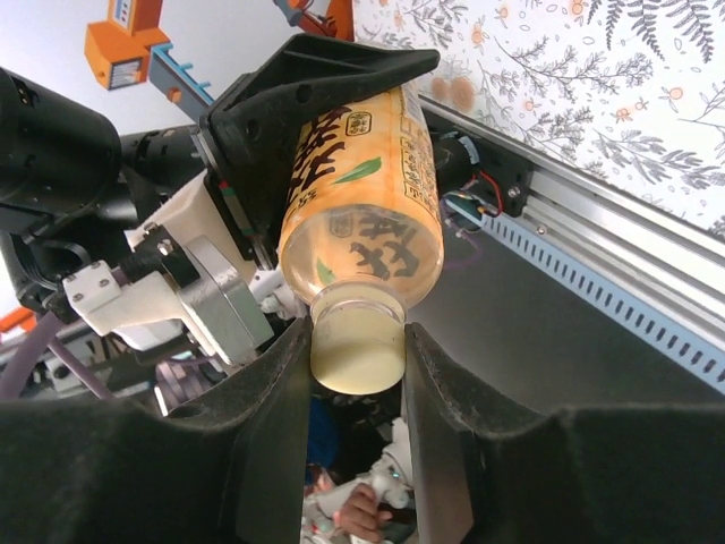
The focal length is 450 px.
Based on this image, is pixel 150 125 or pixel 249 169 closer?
pixel 249 169

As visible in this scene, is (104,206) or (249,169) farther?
(104,206)

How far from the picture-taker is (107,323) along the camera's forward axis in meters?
0.150

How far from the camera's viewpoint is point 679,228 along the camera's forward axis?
362 mm

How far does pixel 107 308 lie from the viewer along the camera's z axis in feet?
0.486

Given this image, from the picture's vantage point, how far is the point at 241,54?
641mm

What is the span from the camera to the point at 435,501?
0.207ft

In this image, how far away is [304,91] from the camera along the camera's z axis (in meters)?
0.183

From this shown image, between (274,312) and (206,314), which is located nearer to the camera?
(206,314)

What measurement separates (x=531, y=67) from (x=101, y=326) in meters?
0.421

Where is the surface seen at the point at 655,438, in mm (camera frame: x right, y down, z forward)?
(21, 12, 33)

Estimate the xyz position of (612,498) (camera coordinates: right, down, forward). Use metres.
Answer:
(0.017, 0.015, 0.030)

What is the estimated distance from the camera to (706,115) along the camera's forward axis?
1.029ft

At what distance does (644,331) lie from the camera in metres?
0.431

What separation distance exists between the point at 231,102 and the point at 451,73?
0.402 metres

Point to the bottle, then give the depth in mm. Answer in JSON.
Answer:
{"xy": [363, 193], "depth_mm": 141}

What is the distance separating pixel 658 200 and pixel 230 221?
35.0cm

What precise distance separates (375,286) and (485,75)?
0.415m

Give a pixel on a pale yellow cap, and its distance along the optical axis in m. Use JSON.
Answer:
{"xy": [357, 347], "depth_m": 0.124}
